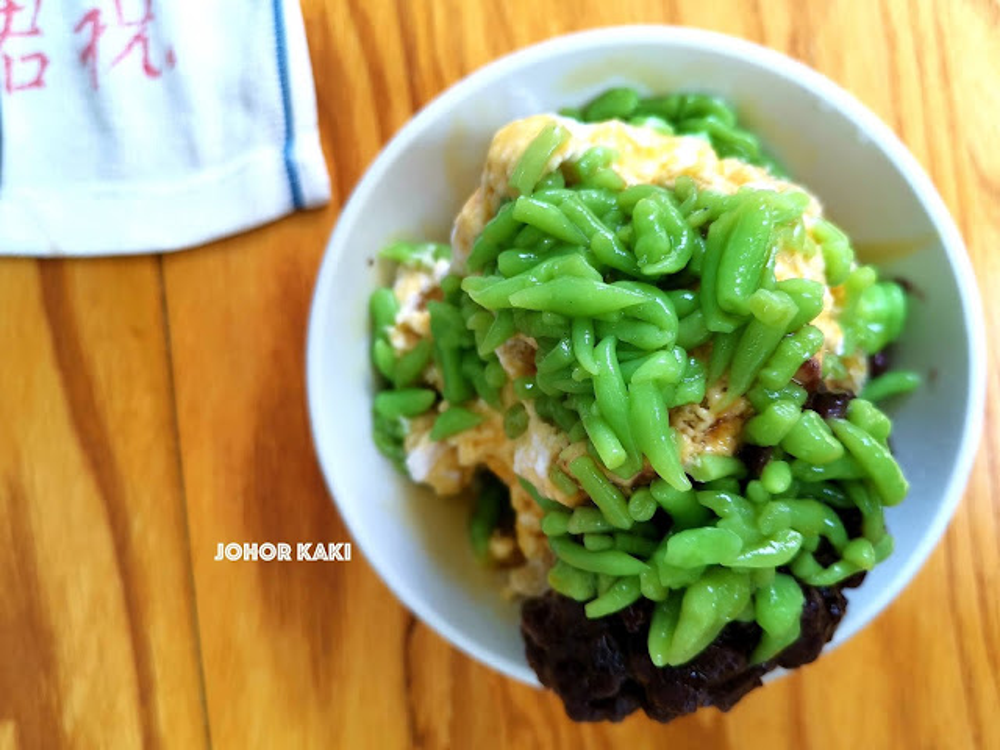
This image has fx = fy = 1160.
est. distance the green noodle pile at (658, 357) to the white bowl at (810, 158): 8 centimeters
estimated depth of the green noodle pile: 20 centimeters
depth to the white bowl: 25 centimeters
